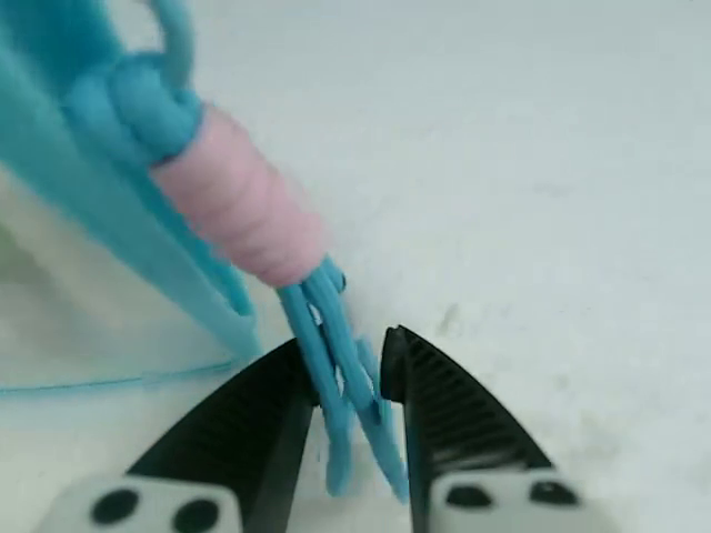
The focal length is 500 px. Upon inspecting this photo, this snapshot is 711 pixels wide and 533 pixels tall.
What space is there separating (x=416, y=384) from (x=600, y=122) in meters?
0.21

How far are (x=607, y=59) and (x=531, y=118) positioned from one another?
0.07m

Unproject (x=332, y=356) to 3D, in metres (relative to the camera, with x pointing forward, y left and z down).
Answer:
(0.115, 0.008, 0.021)

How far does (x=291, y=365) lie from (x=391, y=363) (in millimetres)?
24

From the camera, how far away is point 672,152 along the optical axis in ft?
0.80

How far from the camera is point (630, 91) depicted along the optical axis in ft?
0.88

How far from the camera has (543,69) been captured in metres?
0.28

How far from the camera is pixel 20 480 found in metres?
0.18

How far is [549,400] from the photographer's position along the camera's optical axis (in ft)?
0.60

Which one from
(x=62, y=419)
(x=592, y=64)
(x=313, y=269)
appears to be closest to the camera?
(x=313, y=269)

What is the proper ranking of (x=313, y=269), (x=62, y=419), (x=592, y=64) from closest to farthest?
(x=313, y=269)
(x=62, y=419)
(x=592, y=64)

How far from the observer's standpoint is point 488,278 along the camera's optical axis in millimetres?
214

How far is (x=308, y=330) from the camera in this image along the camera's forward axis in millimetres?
108

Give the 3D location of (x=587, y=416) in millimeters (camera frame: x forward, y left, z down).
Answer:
(179, -79, 53)

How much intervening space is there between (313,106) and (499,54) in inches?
4.46

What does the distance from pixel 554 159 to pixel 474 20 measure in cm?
12.3

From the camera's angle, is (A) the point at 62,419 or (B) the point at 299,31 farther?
(B) the point at 299,31

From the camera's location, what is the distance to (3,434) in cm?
19.0

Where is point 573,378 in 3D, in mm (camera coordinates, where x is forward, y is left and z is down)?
(187, -77, 41)

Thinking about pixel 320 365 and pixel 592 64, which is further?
pixel 592 64

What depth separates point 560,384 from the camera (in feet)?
0.61

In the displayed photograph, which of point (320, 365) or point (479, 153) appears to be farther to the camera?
point (479, 153)

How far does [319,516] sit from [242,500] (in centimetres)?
10.2
